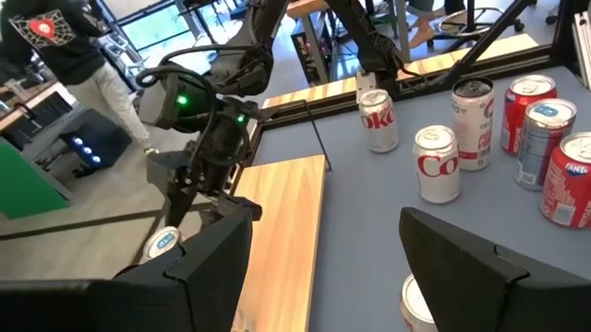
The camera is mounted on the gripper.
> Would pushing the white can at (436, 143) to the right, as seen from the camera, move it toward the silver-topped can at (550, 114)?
yes
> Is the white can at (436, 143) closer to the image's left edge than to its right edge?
no
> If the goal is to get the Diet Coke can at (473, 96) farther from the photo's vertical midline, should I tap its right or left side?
left
